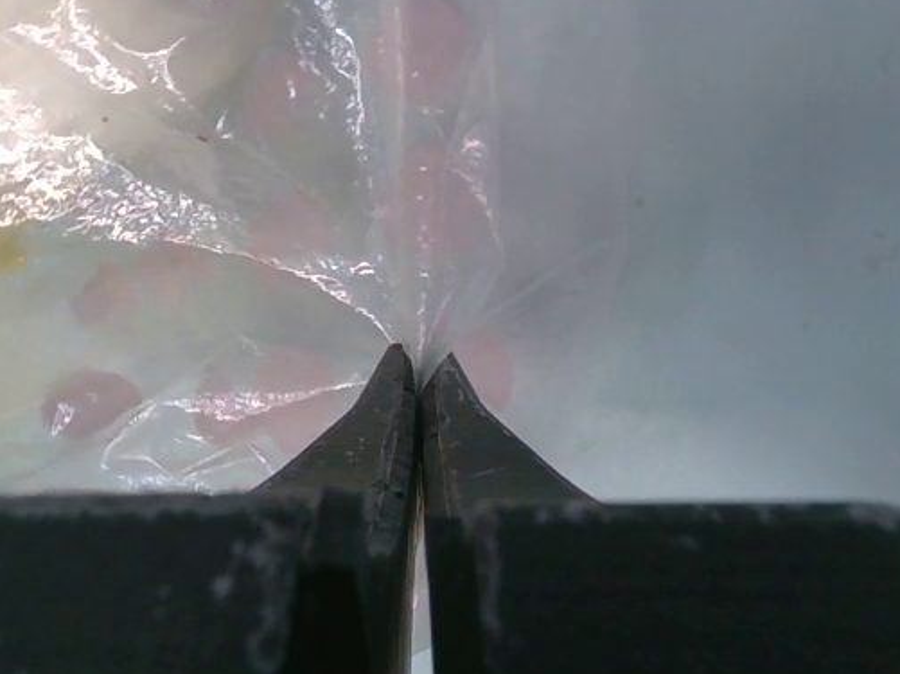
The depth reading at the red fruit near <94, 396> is 22.3 cm.
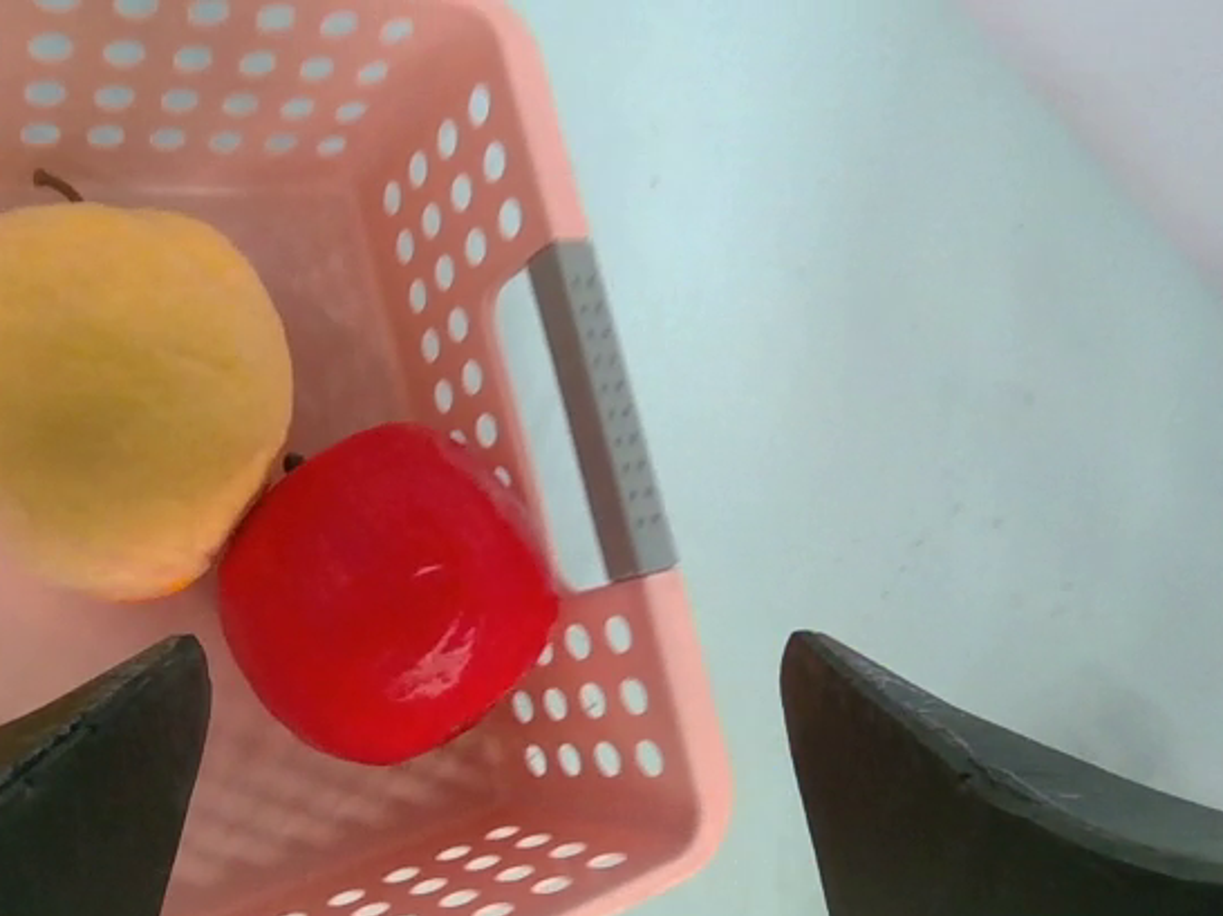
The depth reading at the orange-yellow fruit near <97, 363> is 18.3 cm.
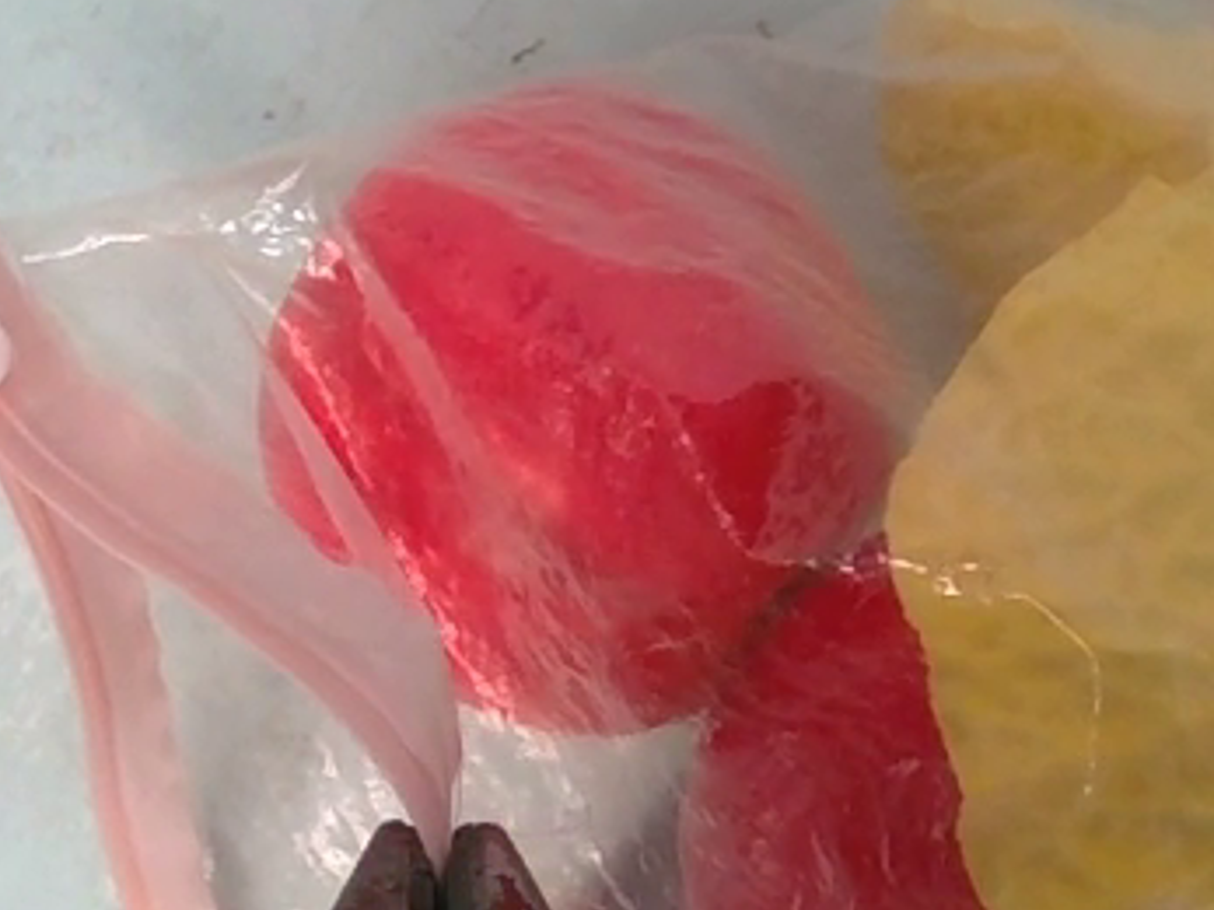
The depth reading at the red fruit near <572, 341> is 16.6 cm.
